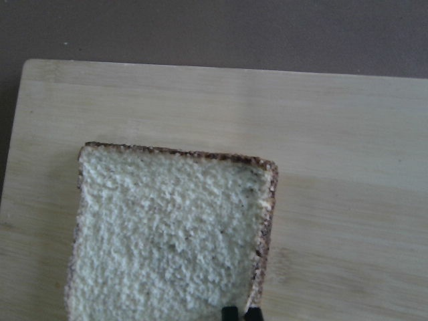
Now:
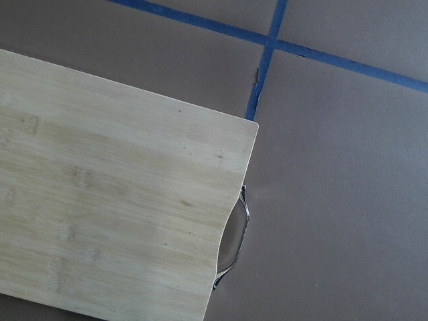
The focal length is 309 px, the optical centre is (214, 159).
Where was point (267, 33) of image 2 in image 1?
out of view
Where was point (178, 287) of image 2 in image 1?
out of view
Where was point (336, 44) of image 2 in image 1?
out of view
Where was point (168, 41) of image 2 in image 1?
out of view
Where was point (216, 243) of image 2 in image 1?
out of view
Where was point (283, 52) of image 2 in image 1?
out of view
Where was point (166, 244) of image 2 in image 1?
out of view
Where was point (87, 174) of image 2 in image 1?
[282, 256]
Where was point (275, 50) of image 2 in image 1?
out of view
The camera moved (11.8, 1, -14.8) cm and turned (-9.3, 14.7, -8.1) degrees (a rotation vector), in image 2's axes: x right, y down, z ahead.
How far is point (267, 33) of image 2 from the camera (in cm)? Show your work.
In image 1: out of view, so can't triangulate
Depth ~ 32.5 cm
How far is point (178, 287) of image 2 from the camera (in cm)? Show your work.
In image 1: out of view, so can't triangulate
Depth ~ 32.6 cm
